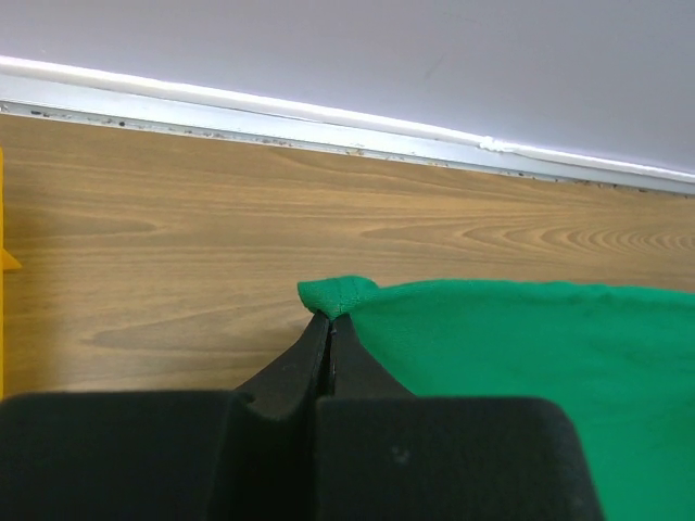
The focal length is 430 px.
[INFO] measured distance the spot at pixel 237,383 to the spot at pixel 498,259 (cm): 24.7
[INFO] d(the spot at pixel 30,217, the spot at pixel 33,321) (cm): 6.4
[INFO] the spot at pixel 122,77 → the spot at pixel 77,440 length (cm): 34.7
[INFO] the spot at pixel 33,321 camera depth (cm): 23.7
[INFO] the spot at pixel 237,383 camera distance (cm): 26.8
